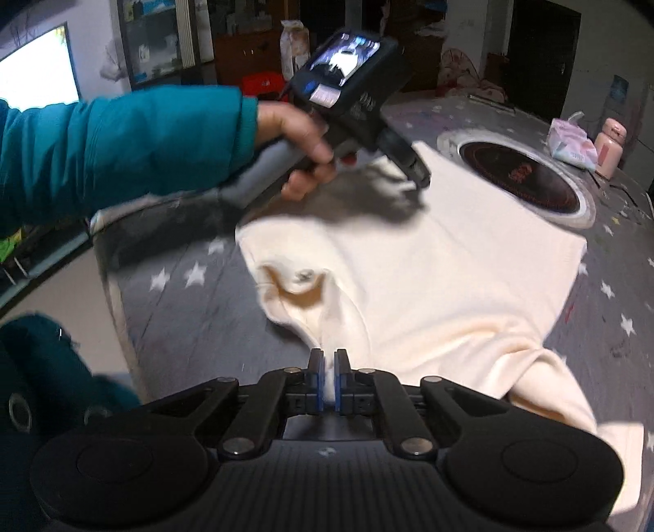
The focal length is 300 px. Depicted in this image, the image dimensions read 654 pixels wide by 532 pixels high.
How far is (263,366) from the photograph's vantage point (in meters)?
0.198

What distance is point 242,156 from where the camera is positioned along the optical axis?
0.212 meters

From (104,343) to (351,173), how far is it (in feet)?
3.904

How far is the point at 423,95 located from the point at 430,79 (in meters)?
0.472

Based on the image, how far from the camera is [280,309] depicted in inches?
8.05

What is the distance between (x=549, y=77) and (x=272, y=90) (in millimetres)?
4076

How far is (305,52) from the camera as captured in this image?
171.7 cm

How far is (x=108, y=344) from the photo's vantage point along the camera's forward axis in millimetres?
978

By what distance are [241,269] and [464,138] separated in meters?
0.479

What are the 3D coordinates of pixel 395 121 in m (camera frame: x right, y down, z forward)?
(0.131, -0.310, 0.517)

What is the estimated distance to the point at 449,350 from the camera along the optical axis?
0.189m

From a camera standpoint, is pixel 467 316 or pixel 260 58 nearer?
pixel 467 316

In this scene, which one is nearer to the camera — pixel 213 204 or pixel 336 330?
pixel 336 330

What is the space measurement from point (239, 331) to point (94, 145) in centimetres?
18.5

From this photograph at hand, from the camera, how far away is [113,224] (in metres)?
0.309

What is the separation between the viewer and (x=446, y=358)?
176mm

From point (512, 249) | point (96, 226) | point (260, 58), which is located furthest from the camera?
point (260, 58)

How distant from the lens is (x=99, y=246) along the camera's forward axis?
283 mm

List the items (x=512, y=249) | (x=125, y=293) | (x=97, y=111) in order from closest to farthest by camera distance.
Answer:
(x=97, y=111)
(x=125, y=293)
(x=512, y=249)

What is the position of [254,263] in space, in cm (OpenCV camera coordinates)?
(-6.1, -1.6, 25.2)

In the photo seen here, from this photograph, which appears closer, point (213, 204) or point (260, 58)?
point (213, 204)

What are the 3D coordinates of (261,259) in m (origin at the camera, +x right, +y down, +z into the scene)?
(-0.054, -0.020, 0.251)

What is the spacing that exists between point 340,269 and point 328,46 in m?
0.188
